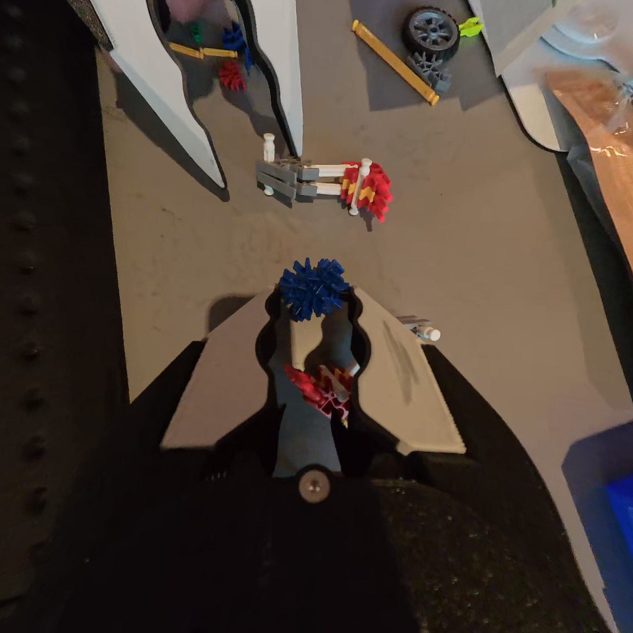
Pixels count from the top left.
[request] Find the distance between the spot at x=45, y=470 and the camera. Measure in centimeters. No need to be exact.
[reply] 12
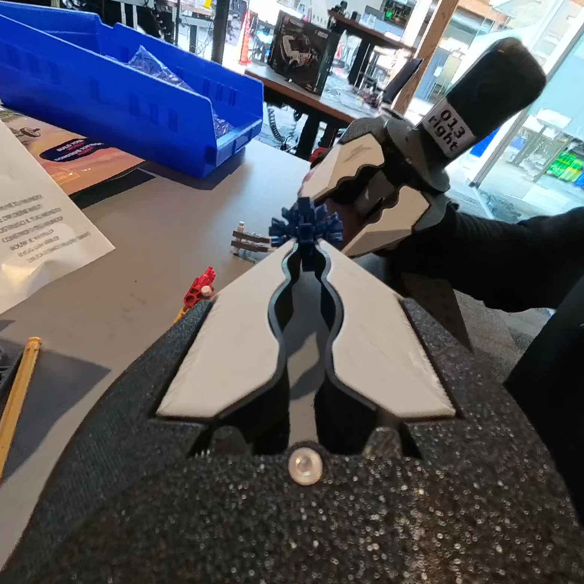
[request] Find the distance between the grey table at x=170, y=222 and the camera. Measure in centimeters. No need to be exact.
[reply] 32
